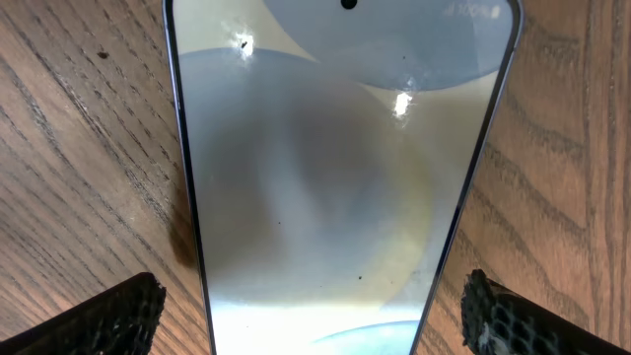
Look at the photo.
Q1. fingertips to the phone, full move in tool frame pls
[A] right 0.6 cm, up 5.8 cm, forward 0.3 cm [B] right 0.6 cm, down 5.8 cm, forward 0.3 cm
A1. A

